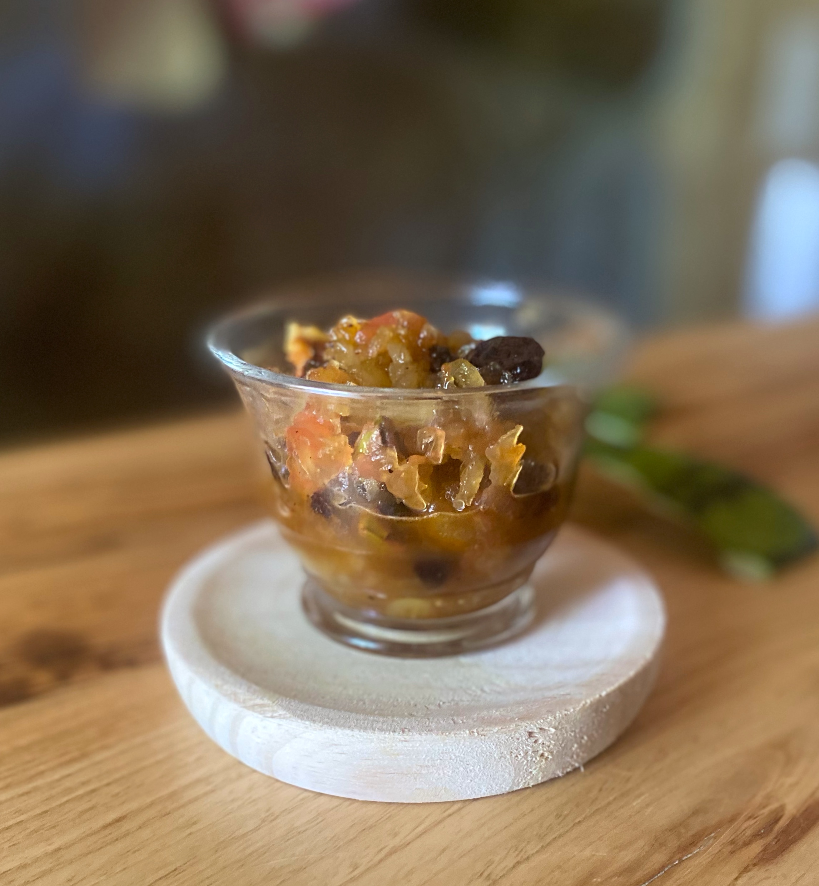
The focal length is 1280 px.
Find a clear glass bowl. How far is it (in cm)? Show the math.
Pixel: (470, 508)
Edges: (396, 654), (445, 282)
Span in pixels = √((445 − 396)² + (654 − 282)²) = 375 px
Real span ≈ 7.2 cm
Distance = focal length × real span ÷ span in pixels = 1280 × 7.2 ÷ 375 = 24.6 cm
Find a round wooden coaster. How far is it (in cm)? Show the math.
Pixel: (410, 698)
Edges: (173, 673), (651, 680)
Span in pixels = √((651 − 173)² + (680 − 673)²) = 478 px
Real span ≈ 9.1 cm
Distance = focal length × real span ÷ span in pixels = 1280 × 9.1 ÷ 478 = 24.4 cm
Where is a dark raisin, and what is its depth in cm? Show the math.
Pixel: (507, 359)
Edges: (469, 360), (542, 358)
Span in pixels = √((542 − 469)² + (360 − 358)²) = 73 px
Real span ≈ 1.3 cm
Distance = focal length × real span ÷ span in pixels = 1280 × 1.3 ÷ 73 = 22.8 cm
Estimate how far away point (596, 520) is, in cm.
34.5
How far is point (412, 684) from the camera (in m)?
0.244
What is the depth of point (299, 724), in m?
0.229
